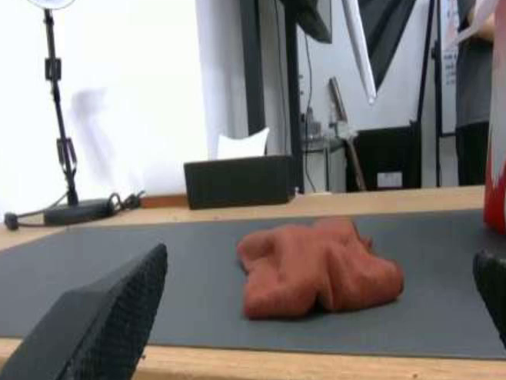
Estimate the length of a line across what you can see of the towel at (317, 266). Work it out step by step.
Actual size: about 12.0 cm
Edge pixels: (245, 276), (387, 258)
Size in pixels = sqrt((387 - 245)^2 + (276 - 258)^2) = 143 px
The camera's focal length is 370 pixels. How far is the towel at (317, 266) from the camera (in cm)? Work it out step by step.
Distance = focal length * actual size / size in pixels = 370 * 12.0 / 143 = 31.0 cm
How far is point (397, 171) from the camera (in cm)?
264.9
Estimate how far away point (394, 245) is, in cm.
44.0
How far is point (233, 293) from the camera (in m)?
0.347
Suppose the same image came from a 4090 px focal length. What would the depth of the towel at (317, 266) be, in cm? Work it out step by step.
Distance = focal length * actual size / size in pixels = 4090 * 12.0 / 143 = 343.2 cm
